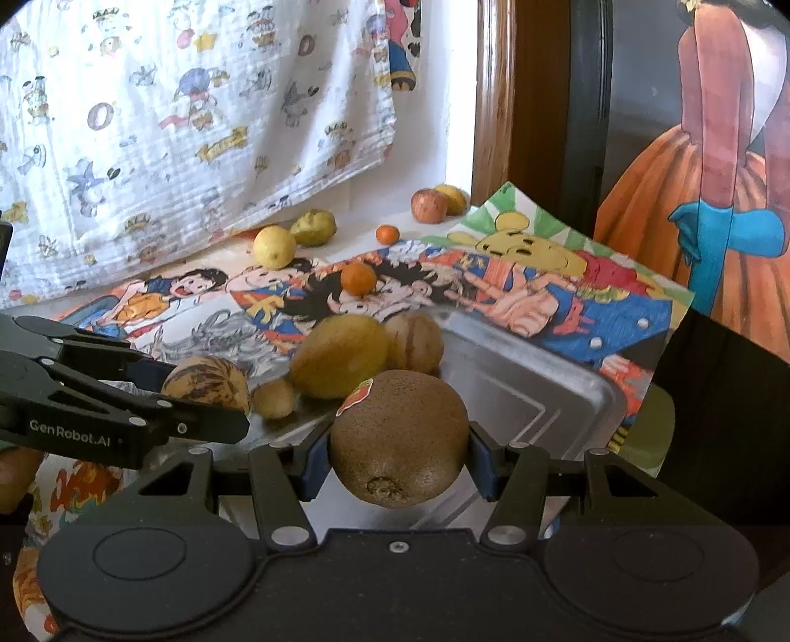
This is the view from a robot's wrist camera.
Seen from the camera, of the printed cloth located at x=157, y=128 and the large yellow-green fruit located at x=344, y=350 the further one is the printed cloth.
From the camera's viewpoint, the farther of the green fruit located at x=316, y=226 and the brown kiwi located at x=399, y=442 is the green fruit.
In reality, the brown kiwi located at x=399, y=442 is 5 centimeters wide.
A string stretched from the green fruit located at x=316, y=226 to the large yellow-green fruit located at x=344, y=350 would measure 31 centimeters.
